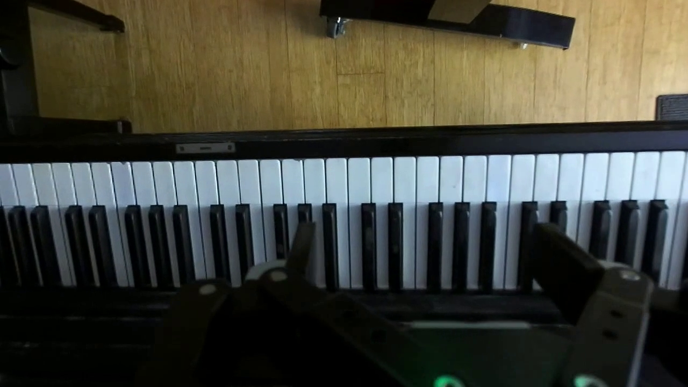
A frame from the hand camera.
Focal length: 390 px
the surface at (121, 343) distance to camera = 15.1 inches
the small pale oblong metal plate at (205, 147) depth = 17.3 inches
nearest to cam (the surface at (545, 28)|the surface at (66, 237)) = the surface at (66, 237)
distance between the surface at (352, 136) and the small pale oblong metal plate at (205, 147) = 6.5 inches
estimated depth of the surface at (352, 136) = 17.1 inches
range to the surface at (174, 112) = 45.3 inches
